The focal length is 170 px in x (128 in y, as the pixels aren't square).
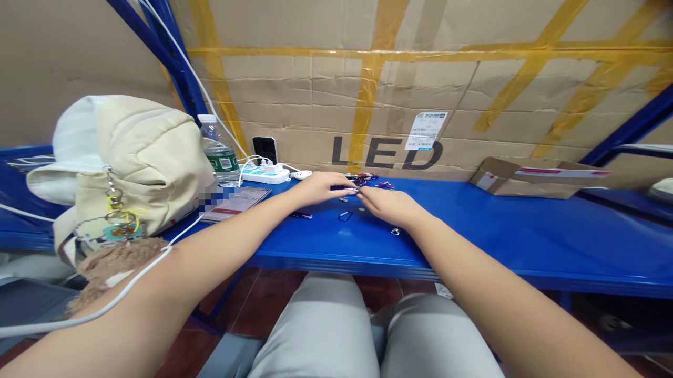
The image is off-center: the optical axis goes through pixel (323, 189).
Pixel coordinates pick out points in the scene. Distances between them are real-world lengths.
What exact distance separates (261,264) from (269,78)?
533mm

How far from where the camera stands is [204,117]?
0.351 meters

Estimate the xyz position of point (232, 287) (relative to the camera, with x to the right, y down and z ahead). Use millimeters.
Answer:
(-438, 623, 795)

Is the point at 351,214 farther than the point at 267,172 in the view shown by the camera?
No

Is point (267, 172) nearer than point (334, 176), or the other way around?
point (334, 176)

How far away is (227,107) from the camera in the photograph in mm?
458

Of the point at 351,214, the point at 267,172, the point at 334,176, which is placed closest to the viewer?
the point at 334,176

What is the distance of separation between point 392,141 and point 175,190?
524 mm

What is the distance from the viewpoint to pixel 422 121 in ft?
1.462

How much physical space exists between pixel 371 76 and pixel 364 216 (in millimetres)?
428

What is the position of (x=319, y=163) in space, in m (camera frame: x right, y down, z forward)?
(-0.013, -0.119, 0.561)

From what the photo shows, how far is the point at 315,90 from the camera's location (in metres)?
0.417

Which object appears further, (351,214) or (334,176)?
(351,214)

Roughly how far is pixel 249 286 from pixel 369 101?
1.211 metres

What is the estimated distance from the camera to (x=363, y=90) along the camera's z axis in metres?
0.408

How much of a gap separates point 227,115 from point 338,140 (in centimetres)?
32.9

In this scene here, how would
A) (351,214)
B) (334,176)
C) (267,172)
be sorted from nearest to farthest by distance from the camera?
(334,176) < (351,214) < (267,172)

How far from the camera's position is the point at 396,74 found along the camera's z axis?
384 mm

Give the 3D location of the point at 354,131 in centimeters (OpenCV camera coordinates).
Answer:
(9.2, -22.4, 48.0)

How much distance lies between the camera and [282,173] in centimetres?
50.2

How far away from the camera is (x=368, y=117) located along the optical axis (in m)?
0.450

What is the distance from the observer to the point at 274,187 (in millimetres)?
486

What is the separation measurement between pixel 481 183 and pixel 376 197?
45.3 centimetres
